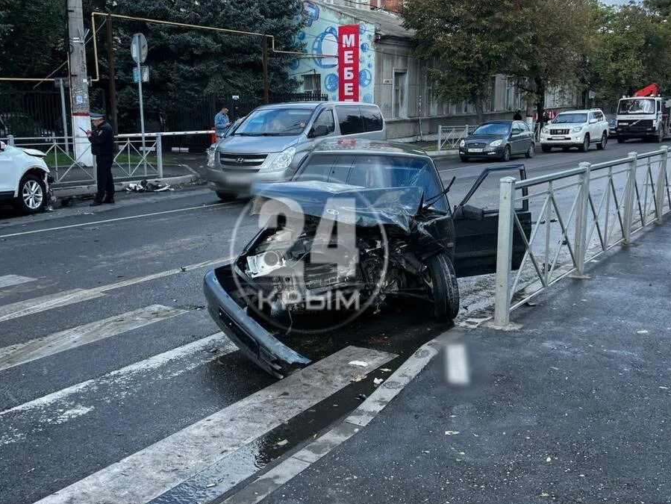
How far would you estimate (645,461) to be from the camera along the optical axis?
3.97 meters

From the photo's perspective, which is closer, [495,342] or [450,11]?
[495,342]

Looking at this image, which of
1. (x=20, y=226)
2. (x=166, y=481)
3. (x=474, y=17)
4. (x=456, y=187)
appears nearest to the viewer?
(x=166, y=481)

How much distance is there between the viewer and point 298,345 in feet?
19.7

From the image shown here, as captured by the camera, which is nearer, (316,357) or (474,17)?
(316,357)

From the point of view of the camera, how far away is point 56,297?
7.36 m

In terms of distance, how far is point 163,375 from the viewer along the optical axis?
526 cm

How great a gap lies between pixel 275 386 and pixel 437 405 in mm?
1182

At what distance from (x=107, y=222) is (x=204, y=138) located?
15.8 meters

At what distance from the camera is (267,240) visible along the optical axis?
601 centimetres

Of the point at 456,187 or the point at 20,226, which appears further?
the point at 456,187

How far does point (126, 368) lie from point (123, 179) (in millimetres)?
14014

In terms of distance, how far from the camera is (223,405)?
476 cm

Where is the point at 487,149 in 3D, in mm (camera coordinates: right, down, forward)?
(5818, -3934, 27563)

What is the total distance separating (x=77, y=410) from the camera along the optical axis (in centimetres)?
464

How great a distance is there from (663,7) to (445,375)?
6763cm

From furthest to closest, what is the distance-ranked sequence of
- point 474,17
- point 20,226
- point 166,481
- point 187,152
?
point 474,17, point 187,152, point 20,226, point 166,481

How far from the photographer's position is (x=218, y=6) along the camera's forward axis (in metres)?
28.6

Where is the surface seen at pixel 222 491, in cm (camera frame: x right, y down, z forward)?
(-60, 126, 370)

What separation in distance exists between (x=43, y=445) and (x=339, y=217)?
2.66m

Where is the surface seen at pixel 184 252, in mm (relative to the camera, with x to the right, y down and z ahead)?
(-2076, 11, 9694)

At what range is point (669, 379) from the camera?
5.19 meters

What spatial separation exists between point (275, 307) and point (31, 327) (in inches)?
91.3
